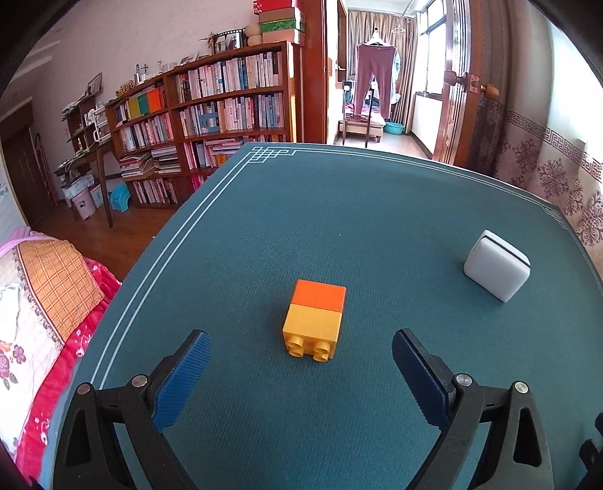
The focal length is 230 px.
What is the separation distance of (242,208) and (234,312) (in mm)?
139

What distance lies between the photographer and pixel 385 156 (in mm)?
363

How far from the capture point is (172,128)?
1.166 m

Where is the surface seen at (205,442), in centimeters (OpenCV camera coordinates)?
(-6.2, 11.1, 10.5)

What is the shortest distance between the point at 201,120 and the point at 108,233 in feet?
4.412

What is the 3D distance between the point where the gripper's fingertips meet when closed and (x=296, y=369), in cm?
3.5

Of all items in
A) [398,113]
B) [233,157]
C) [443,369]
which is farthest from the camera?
[398,113]

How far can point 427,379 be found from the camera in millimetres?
73

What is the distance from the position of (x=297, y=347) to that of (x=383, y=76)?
268.3 centimetres

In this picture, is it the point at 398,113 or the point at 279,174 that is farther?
the point at 398,113

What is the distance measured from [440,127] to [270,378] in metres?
1.625

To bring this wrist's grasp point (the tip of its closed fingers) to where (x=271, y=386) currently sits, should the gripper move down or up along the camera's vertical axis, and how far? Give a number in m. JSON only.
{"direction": "down", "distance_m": 0.043}

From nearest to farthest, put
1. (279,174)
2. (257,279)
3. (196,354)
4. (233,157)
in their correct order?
(196,354) → (257,279) → (279,174) → (233,157)

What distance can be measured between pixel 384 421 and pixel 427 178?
1.127ft

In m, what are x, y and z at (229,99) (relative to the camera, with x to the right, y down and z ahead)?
(-0.425, -0.953, 1.038)

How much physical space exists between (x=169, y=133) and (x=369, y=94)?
6.804 ft

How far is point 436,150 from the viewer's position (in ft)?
3.896

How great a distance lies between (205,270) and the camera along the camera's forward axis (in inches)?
7.88

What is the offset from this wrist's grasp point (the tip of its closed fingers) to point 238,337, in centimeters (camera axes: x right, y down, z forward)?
(-4.7, 1.7, 2.7)

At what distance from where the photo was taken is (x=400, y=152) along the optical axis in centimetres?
265.6

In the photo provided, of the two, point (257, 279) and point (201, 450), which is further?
point (257, 279)

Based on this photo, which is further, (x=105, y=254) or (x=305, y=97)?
(x=105, y=254)

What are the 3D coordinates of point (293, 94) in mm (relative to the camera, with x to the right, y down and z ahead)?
(-54, -903, 986)

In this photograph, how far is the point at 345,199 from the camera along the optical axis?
26.8 centimetres

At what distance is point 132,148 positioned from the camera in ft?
4.447

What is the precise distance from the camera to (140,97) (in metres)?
1.055

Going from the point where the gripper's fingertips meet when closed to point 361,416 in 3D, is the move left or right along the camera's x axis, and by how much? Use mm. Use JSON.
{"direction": "right", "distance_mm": 36}
